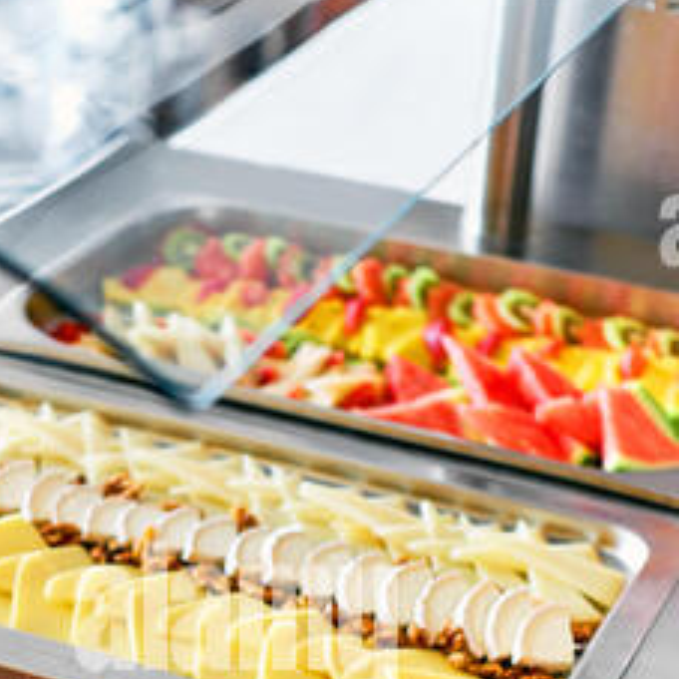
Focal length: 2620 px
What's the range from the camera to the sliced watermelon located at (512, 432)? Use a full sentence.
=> From where the picture was taken, the sliced watermelon located at (512, 432) is about 6.5 ft away.
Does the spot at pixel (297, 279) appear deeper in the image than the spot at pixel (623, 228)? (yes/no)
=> No
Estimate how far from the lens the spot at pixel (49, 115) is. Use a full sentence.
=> From where the picture was taken, the spot at pixel (49, 115) is about 4.4 ft away.
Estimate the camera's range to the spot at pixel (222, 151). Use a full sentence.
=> Looking through the camera, the spot at pixel (222, 151) is about 4.5 ft away.
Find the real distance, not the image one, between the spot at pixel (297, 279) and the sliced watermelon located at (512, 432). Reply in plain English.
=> Straight-line distance, the spot at pixel (297, 279) to the sliced watermelon located at (512, 432): 2.0 ft.
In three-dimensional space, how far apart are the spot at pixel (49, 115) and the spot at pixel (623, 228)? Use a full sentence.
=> The segment joining the spot at pixel (49, 115) and the spot at pixel (623, 228) has a length of 3.7 ft.
